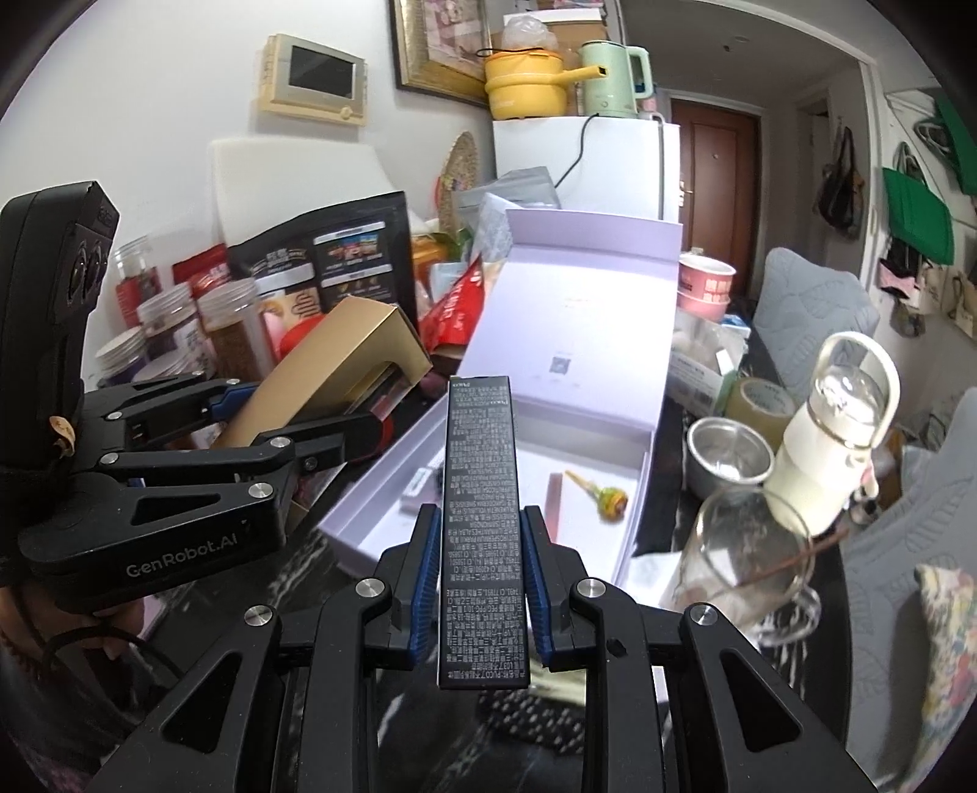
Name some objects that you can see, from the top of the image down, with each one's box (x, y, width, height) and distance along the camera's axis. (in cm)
lavender gift box: [319, 209, 362, 374], 39.8 cm
red snack bag: [173, 244, 58, 56], 35.6 cm
red snack bag: [419, 258, 66, 100], 45.8 cm
clear plastic jar: [198, 278, 77, 104], 26.3 cm
clear plastic jar: [138, 283, 76, 93], 24.2 cm
gold cardboard box: [214, 296, 217, 152], 13.3 cm
tape roll: [725, 378, 71, 75], 39.7 cm
stainless steel bowl: [686, 417, 88, 83], 34.6 cm
wrapped lollipop: [565, 470, 63, 52], 30.8 cm
clear glass mug: [663, 487, 158, 160], 19.9 cm

